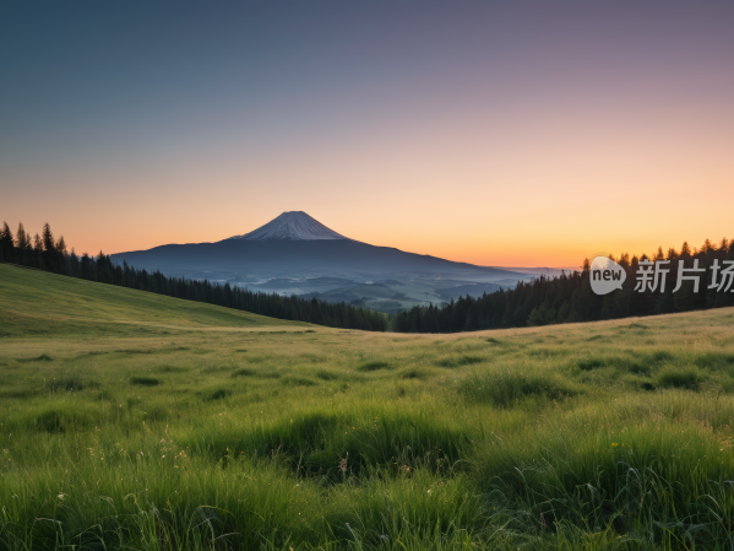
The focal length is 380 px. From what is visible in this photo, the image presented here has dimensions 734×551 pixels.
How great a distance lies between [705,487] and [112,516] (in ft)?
11.6

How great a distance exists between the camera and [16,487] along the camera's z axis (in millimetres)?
2372

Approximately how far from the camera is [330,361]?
1547cm

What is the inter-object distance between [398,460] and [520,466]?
1073 millimetres

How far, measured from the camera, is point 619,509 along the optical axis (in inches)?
87.0

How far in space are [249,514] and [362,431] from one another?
1921 millimetres

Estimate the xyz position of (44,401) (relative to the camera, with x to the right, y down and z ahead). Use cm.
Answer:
(-668, 264, 786)

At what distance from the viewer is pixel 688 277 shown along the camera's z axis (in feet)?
248

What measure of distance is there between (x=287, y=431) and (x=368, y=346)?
19.5m

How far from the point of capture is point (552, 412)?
5.04 m

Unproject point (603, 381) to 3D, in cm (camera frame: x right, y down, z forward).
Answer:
(492, 221, 773)

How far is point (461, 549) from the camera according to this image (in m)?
1.90

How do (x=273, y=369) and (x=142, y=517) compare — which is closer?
(x=142, y=517)

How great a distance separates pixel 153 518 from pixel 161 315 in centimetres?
7729

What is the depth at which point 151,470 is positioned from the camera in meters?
2.67

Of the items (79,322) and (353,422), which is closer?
(353,422)

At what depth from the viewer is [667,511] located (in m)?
2.18

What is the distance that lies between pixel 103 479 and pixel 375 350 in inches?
693

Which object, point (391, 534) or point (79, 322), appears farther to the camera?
point (79, 322)

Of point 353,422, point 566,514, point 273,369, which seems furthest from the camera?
point 273,369

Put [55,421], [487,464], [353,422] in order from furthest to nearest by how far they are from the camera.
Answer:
[55,421] > [353,422] > [487,464]

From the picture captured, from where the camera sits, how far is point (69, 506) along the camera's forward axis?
2.19 meters

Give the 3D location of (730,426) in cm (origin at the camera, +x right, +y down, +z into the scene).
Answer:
(378, 158, 385)
